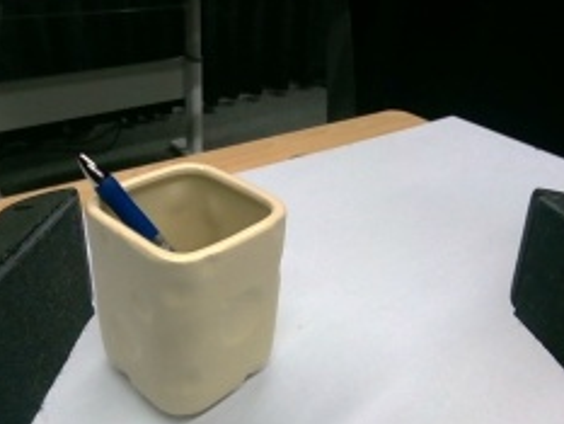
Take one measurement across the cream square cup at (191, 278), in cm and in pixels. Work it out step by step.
Actual size: about 13.2 cm
Edges: (180, 166), (204, 407)
Size in the image = sqrt((204 - 180)^2 + (407 - 166)^2) = 242 px
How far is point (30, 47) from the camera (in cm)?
196.6
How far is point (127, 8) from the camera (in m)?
2.109
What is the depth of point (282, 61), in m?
2.730
